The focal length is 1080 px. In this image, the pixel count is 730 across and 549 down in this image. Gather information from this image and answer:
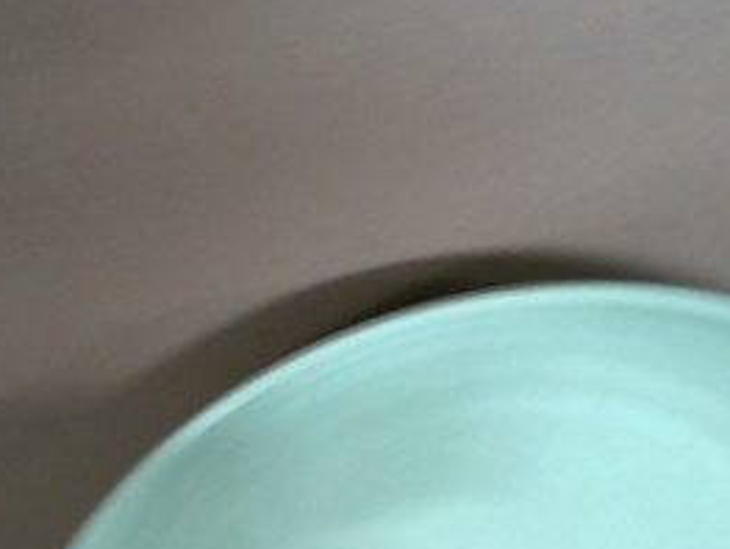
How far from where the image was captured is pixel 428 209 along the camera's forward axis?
0.22m

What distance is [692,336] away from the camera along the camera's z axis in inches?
8.66

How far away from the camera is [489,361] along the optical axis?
0.22 m

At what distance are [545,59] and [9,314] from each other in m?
0.12

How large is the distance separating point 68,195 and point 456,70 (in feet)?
0.26

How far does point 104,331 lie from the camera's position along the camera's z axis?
219 millimetres

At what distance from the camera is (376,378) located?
0.723 feet

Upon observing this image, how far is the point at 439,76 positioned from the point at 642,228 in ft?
0.18

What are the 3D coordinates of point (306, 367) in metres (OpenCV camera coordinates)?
(-0.012, 0.019, 0.214)

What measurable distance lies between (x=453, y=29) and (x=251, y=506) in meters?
0.11

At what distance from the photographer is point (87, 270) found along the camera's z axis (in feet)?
0.70

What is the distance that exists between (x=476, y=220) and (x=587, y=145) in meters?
0.03

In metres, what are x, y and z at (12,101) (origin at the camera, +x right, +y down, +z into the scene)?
(-0.066, -0.032, 0.201)

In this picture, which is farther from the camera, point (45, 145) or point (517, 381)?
point (517, 381)

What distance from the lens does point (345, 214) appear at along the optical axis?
21.7 cm

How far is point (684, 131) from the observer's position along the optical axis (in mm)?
219

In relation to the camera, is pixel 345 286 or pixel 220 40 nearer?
pixel 220 40

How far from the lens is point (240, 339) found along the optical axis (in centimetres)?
22.4

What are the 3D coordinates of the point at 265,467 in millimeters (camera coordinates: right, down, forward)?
(-21, 41, 226)
